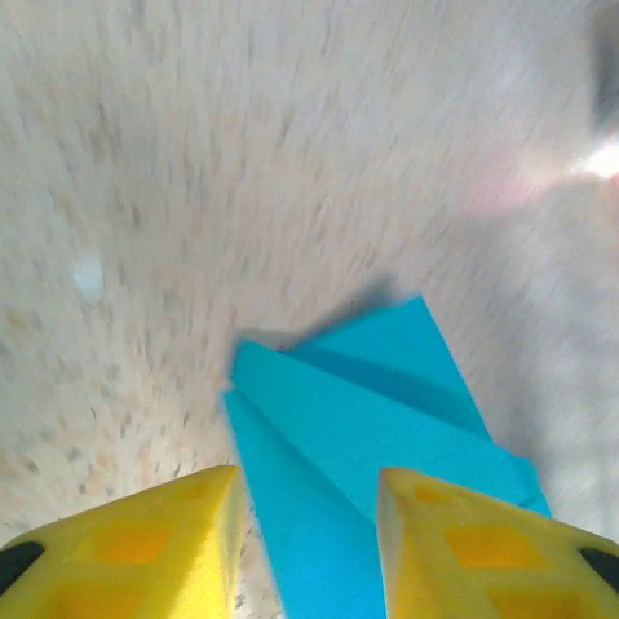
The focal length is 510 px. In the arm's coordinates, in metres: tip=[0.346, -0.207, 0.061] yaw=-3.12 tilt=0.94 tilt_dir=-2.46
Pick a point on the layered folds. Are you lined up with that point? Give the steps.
Layered folds: pixel (367, 414)
Where the gripper would land if it went straight down: (156, 446)
Error right in the picture ≈ 0.067 m
Error up in the picture ≈ 0.003 m
Picture right, in the arm's axes = (cos(yaw), sin(yaw)) = (cos(-3.12), sin(-3.12)) = (-1.000, -0.022)
Picture up, in the arm's axes = (-sin(yaw), cos(yaw)) = (0.022, -1.000)
Move = error right · picture right + error up · picture up = 0.067 · (-1.000, -0.022) + 0.003 · (0.022, -1.000) = (-0.067, -0.004) m
Target = tip + move = (0.346, -0.207) + (-0.067, -0.004) = (0.279, -0.211) m
Length of the move = √((-0.067)² + (-0.004)²) = 0.067 m
Lined up (within 0.02 m)? 0.067 ≥ 0.02, so no
